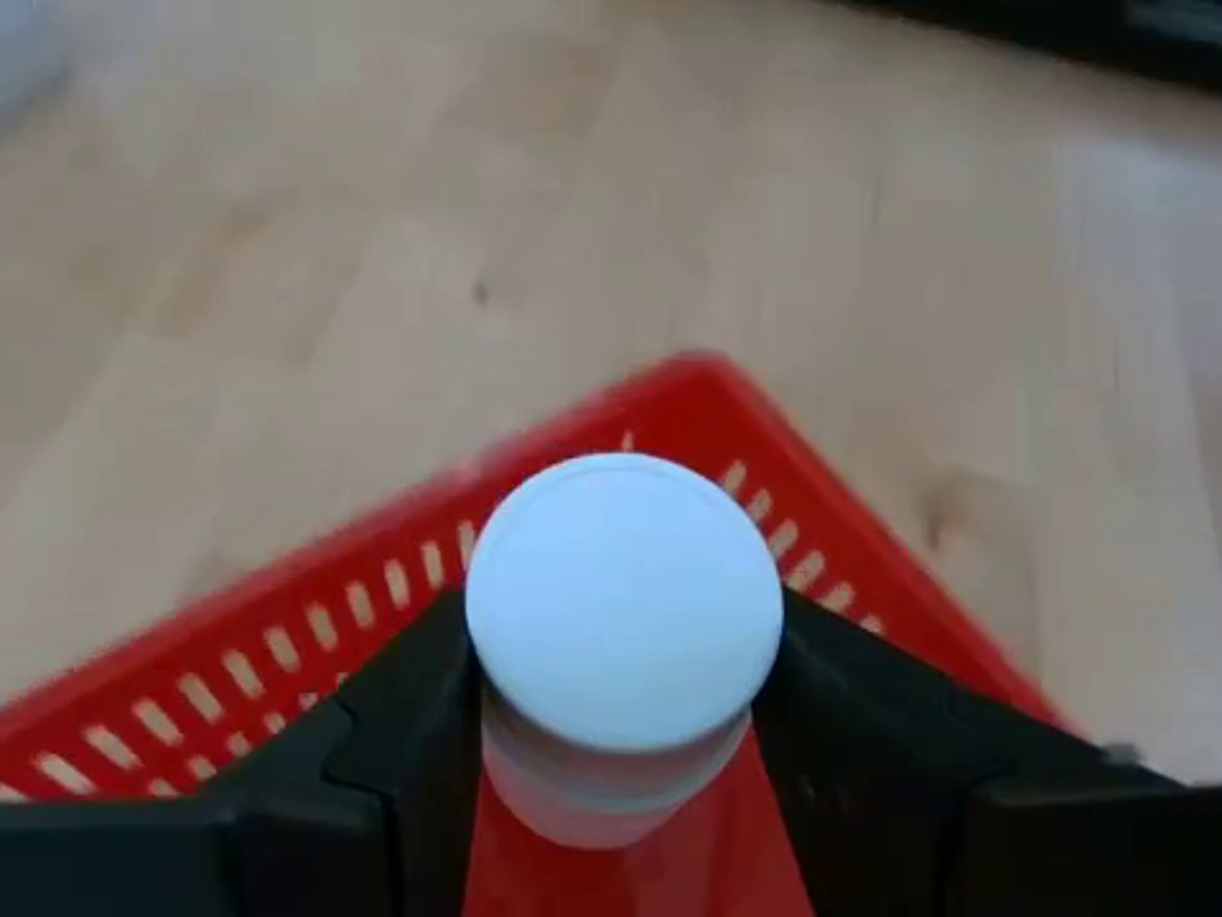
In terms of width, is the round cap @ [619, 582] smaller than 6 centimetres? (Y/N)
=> Y
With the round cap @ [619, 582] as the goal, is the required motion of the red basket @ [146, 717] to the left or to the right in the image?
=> right
